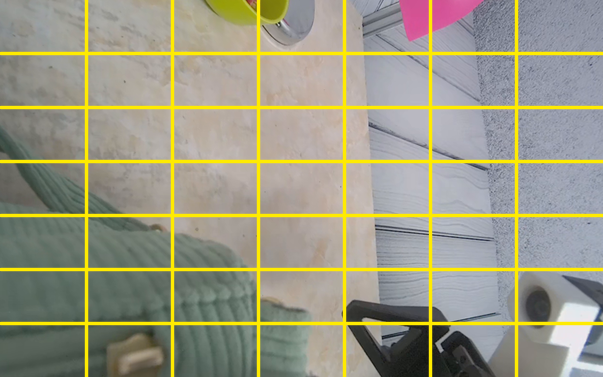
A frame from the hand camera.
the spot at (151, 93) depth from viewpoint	24cm
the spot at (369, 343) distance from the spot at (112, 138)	22cm
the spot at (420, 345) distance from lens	24cm
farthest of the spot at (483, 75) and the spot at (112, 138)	the spot at (483, 75)
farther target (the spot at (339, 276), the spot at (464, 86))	the spot at (464, 86)
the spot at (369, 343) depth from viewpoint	24cm
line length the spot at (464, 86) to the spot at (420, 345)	56cm
